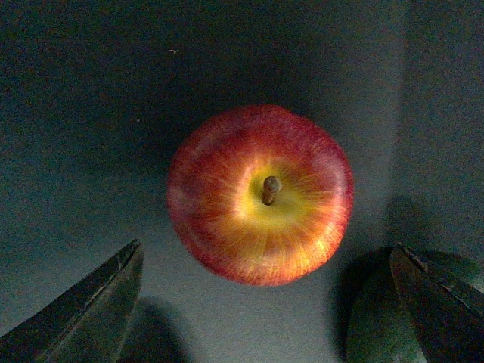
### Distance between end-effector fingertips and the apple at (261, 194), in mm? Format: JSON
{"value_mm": 22}

